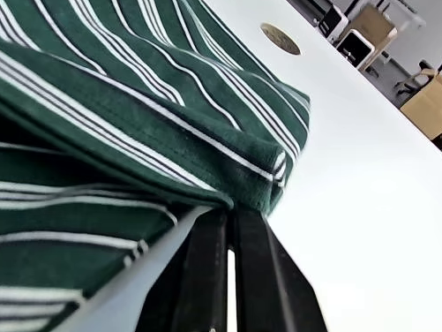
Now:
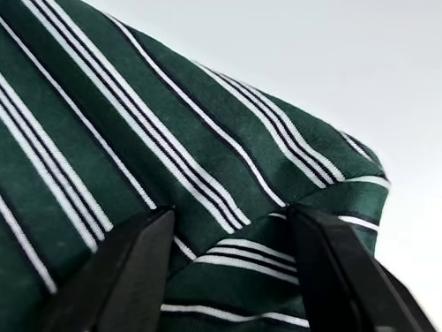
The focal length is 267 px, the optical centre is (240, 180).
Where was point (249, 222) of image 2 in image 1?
moved
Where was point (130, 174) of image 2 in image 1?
moved
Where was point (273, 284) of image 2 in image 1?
moved
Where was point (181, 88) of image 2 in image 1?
moved
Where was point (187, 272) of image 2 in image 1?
moved
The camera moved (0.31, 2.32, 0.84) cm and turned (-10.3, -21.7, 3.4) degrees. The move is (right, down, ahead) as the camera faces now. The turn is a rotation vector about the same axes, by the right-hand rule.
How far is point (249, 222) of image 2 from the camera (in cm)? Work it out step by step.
Match in image 1: it moved, so can't triangulate
Depth by eye ≈ 9.9 cm
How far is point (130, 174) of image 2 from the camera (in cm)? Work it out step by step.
Match in image 1: it moved, so can't triangulate
Depth by eye ≈ 10.1 cm
